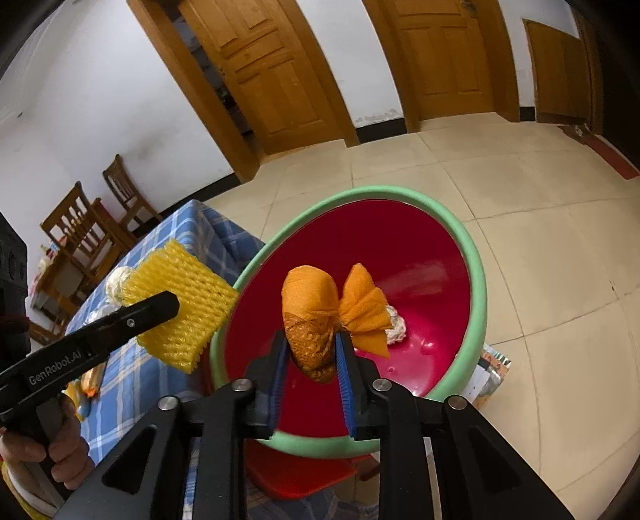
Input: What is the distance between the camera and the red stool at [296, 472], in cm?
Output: Around 17.3 cm
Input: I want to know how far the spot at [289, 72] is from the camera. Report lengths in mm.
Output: Around 1424 mm
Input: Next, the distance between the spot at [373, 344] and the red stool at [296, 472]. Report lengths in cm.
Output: Around 17.6 cm
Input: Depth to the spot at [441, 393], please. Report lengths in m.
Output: Around 0.109 m
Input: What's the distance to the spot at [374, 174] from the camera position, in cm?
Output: Around 128.0 cm
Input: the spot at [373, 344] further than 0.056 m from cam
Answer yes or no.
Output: Yes
